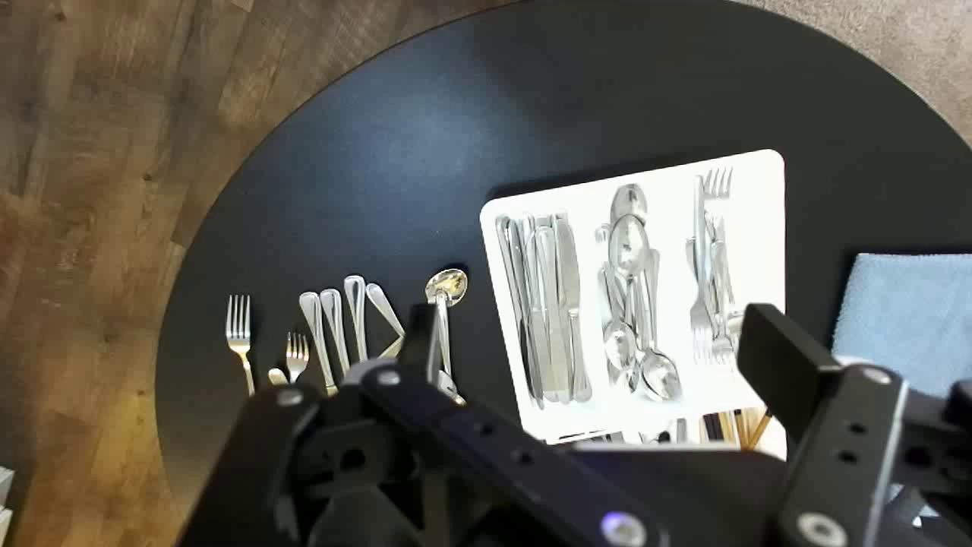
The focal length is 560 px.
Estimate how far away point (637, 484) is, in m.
0.088
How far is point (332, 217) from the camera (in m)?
0.589
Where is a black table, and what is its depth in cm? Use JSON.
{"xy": [365, 191], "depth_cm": 57.9}
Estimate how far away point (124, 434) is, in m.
1.617
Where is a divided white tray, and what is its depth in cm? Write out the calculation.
Position in the image: (752, 227)
Edges: (503, 337), (784, 286)
Size in the image = √((784 - 503)² + (337 - 286)²) = 286 px
Real size ≈ 30.8 cm
Distance from the camera = focal length · real size / size in the image = 560 · 30.8 / 286 = 60.3 cm
